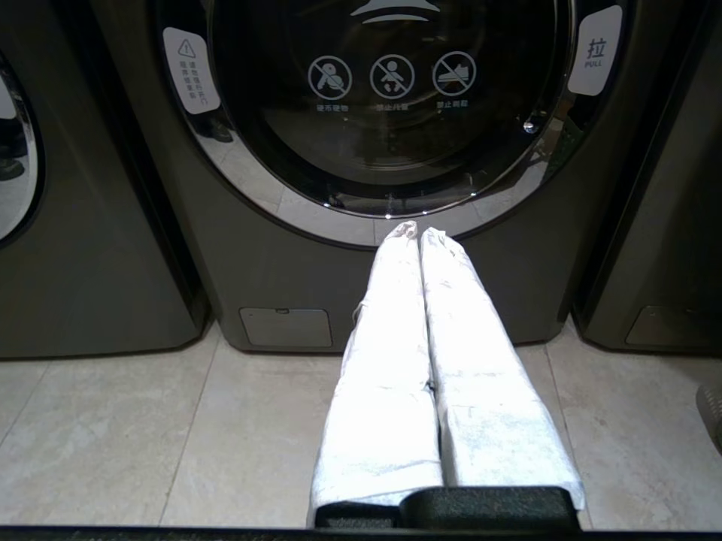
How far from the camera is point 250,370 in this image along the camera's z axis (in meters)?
0.96

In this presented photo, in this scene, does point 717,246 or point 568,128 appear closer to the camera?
point 568,128

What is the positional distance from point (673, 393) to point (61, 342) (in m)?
1.14

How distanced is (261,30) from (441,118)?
23.5 cm

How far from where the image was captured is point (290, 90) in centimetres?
59.5

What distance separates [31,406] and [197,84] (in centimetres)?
71.8

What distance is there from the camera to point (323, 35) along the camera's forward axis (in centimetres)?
55.3

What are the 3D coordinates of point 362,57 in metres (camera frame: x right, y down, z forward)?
(0.002, -0.246, 0.567)

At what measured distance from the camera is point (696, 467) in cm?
76.7

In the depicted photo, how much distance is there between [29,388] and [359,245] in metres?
0.72

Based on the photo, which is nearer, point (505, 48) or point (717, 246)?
point (505, 48)

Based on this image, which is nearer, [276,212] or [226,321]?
[276,212]

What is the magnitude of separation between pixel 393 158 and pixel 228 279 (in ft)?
1.15

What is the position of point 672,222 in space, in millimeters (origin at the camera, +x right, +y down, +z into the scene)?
(458, -72, 704)

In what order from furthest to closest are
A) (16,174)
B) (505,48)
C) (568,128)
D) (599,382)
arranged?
(599,382), (16,174), (568,128), (505,48)

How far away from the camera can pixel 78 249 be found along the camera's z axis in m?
0.79

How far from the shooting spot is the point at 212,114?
0.60m

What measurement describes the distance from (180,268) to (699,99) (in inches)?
32.20

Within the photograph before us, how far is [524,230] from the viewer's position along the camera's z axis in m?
0.74

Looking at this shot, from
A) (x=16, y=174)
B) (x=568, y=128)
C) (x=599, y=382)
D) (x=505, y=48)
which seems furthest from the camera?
(x=599, y=382)

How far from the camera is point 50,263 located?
0.81 meters

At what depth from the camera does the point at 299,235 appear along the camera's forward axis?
2.431 feet

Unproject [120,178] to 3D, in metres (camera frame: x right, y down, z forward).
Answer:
(-0.345, -0.133, 0.716)
